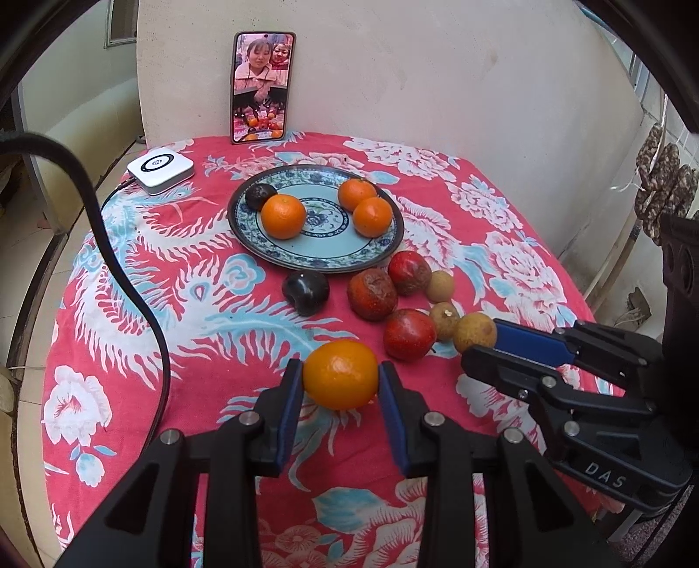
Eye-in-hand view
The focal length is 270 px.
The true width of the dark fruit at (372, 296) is 3.0 cm.
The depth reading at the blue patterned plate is 20.5 cm.
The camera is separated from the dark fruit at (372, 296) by 15.7 cm.
